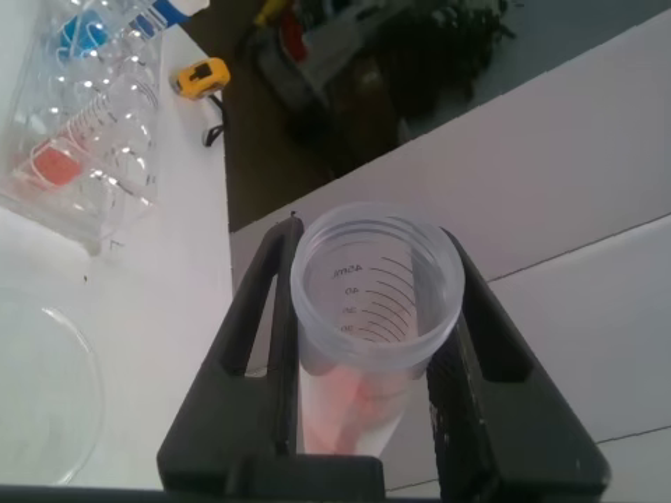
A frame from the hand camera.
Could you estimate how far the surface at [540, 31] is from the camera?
135.7 in, roughly.

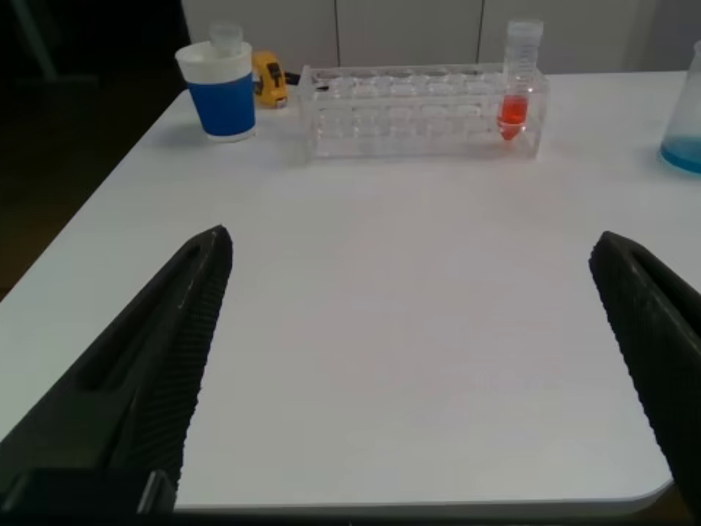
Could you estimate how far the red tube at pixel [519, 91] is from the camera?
17.1 in, roughly.

